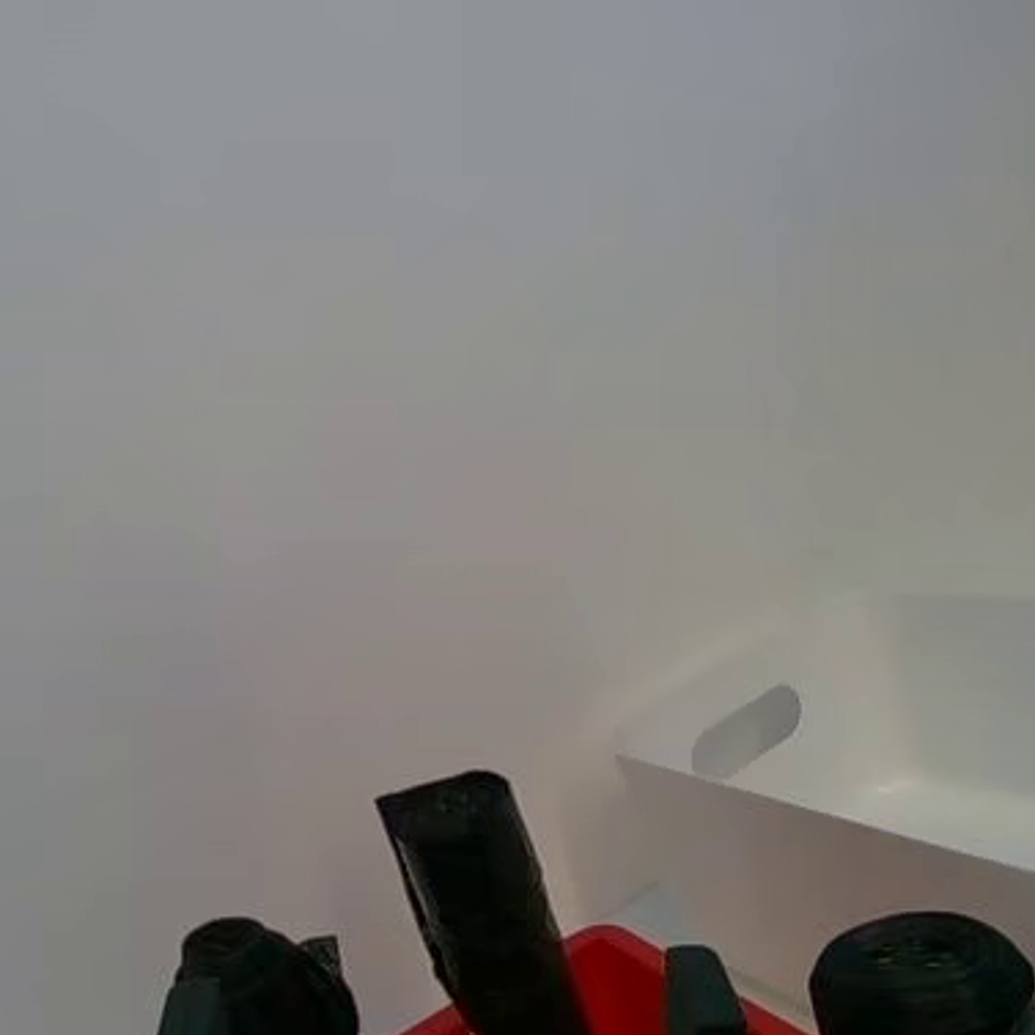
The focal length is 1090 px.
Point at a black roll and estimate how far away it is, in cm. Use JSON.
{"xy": [459, 835], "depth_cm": 36.4}
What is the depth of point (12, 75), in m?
0.403
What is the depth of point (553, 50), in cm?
50.1
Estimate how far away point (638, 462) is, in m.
0.551
